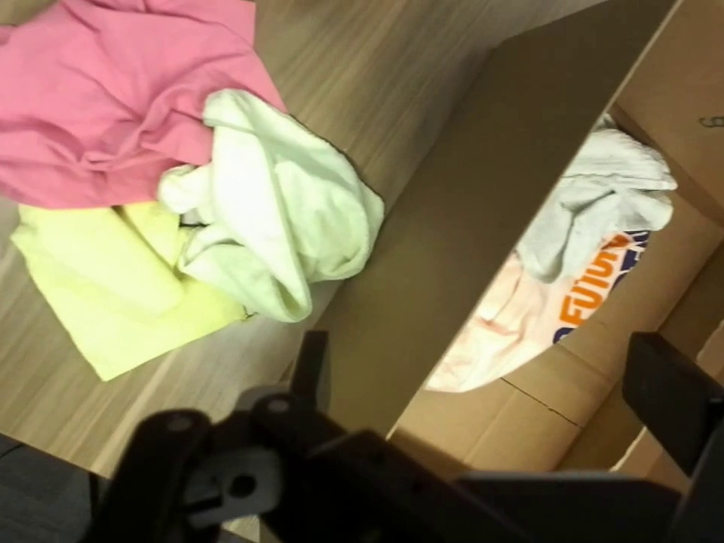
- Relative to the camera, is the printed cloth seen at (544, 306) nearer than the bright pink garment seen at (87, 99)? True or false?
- false
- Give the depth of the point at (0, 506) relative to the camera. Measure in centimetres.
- approx. 135.7 centimeters
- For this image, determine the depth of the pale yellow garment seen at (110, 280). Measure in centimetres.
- approx. 49.8 centimeters
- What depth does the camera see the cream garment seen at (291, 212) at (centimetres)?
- approx. 49.7 centimeters
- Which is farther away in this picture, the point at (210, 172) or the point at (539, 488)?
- the point at (210, 172)
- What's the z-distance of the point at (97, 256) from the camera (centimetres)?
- approx. 48.8 centimeters
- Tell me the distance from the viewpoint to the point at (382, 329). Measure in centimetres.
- approx. 43.5 centimeters
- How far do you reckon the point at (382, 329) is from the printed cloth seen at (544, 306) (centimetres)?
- approx. 23.4 centimeters
